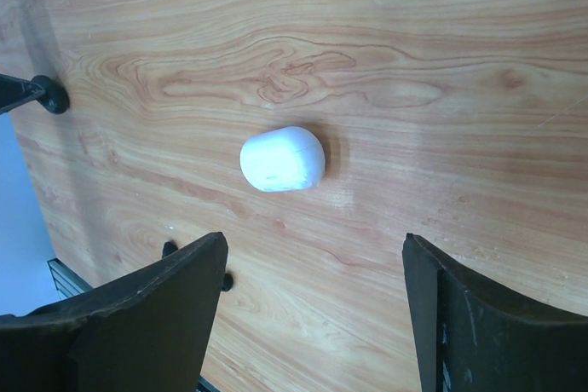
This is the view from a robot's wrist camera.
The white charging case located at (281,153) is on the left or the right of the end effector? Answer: Looks like left.
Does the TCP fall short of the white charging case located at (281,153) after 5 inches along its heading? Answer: No.
